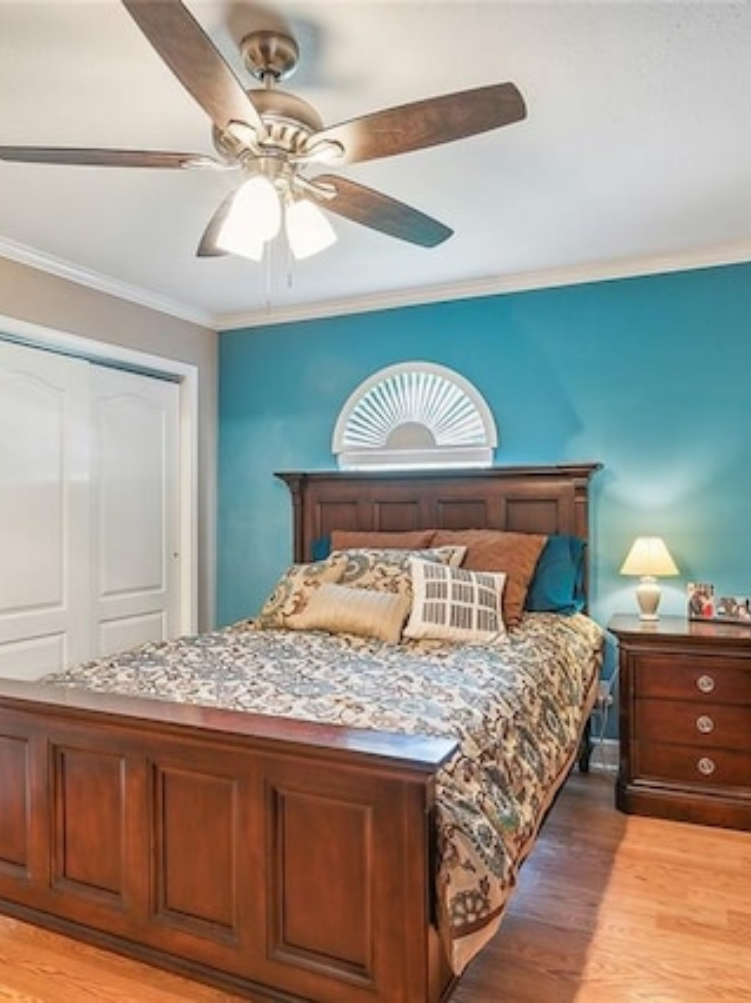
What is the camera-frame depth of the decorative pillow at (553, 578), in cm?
329.5
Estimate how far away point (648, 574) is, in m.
3.14
